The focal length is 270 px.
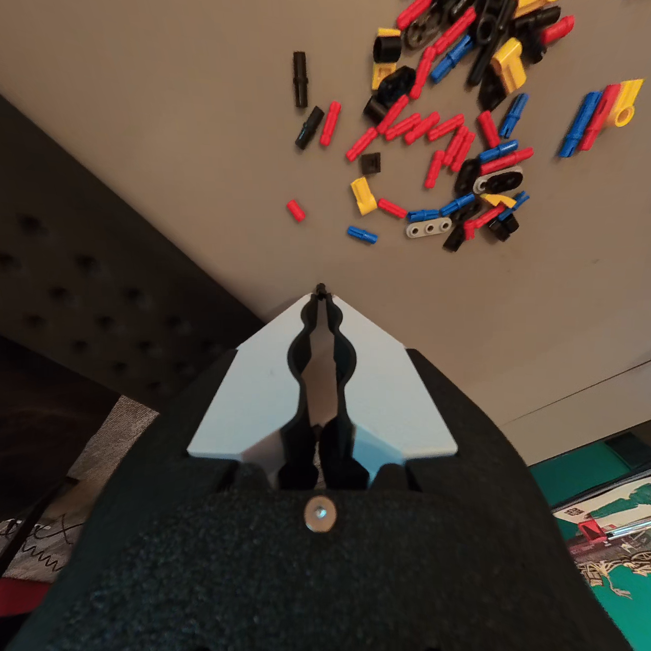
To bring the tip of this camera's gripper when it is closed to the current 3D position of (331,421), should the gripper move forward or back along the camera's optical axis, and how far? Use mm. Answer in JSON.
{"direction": "forward", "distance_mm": 80}

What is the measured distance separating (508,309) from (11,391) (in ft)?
1.001

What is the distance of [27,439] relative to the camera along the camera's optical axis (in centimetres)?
18.2

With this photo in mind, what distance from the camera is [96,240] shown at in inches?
4.66

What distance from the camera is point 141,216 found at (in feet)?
0.429

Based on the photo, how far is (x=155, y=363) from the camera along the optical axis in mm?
156

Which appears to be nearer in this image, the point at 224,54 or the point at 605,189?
the point at 224,54

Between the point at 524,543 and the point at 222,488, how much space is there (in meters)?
0.058

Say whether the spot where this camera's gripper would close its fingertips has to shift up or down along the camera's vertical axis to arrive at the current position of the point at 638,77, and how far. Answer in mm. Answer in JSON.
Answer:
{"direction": "up", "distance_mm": 92}

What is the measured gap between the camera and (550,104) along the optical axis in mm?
121

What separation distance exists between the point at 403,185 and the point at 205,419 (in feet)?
0.434

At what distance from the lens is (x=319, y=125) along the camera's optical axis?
117 millimetres

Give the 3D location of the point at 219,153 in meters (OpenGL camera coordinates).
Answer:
(-0.046, 0.075, -0.119)

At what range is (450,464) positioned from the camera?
0.061 meters

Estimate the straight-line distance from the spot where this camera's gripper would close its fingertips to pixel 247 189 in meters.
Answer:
0.065

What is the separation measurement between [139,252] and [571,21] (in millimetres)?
197

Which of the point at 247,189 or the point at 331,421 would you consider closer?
the point at 247,189

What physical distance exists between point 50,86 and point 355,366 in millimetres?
154

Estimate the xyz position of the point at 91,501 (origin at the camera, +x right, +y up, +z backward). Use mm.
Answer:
(-1370, -1031, -1598)

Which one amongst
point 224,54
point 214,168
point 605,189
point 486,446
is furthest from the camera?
point 605,189

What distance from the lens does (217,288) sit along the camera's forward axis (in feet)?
0.493

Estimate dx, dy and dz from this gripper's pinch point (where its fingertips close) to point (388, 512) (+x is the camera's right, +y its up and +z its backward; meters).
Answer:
(0.012, -0.049, 0.103)

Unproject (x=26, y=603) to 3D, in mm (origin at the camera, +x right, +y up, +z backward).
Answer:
(-2022, -1880, -1850)

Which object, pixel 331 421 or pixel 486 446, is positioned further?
pixel 331 421

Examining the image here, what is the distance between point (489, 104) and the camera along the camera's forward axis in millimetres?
117

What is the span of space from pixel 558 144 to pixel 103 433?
1.740 metres

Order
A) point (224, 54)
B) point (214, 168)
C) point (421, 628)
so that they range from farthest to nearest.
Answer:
point (214, 168) > point (224, 54) > point (421, 628)
